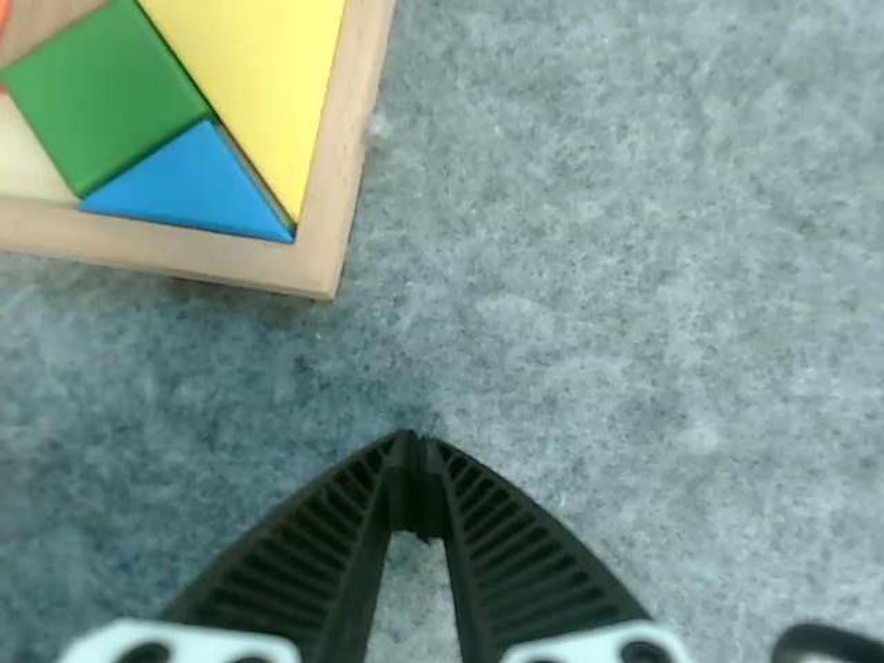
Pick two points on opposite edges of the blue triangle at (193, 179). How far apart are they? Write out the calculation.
Physical span ≈ 2.3 cm
Edge pixels: (186, 225), (202, 122)
Span in the image = √((202 - 186)² + (225 - 122)²) = 104 px
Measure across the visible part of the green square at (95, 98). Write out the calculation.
Physical span ≈ 3.3 cm
Edge pixels: (37, 137), (169, 50)
Span in the image = √((169 - 37)² + (137 - 50)²) = 158 px
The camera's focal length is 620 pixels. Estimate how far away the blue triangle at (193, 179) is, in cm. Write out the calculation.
Distance from the camera = focal length · physical span / span in the image = 620 · 2.3 / 104 = 13.7 cm
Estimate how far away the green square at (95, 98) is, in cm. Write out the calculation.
Distance from the camera = focal length · physical span / span in the image = 620 · 3.3 / 158 = 12.9 cm
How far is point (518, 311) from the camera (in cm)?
13.7
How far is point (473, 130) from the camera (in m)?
0.14
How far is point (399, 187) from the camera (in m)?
0.14
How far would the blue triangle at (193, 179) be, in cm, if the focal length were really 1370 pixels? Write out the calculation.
Distance from the camera = focal length · physical span / span in the image = 1370 · 2.3 / 104 = 30.3 cm
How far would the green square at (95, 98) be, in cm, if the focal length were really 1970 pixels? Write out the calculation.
Distance from the camera = focal length · physical span / span in the image = 1970 · 3.3 / 158 = 41.1 cm
